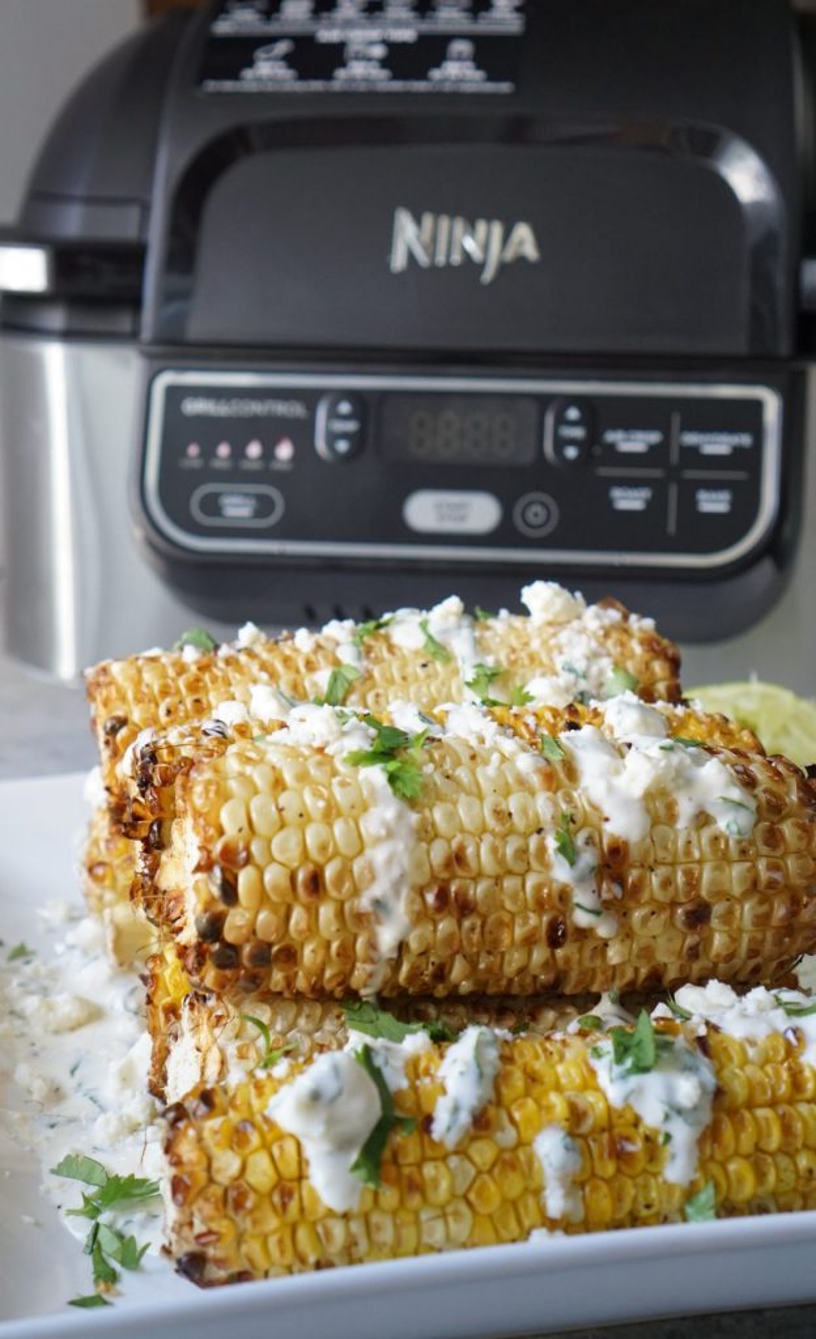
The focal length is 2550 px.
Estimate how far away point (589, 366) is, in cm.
84.4
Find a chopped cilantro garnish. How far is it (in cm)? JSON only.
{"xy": [101, 1231], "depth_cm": 49.5}
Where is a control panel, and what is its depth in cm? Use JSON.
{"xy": [464, 466], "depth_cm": 86.1}
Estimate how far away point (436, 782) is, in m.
0.519
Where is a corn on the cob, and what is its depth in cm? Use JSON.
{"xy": [377, 668], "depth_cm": 62.2}
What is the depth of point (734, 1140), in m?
0.485
